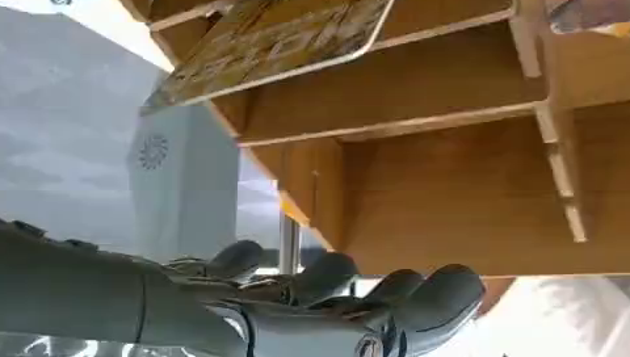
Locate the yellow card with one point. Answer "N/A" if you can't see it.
(x=293, y=24)
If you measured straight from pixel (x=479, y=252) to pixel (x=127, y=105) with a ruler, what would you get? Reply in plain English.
I get 2.426 m.
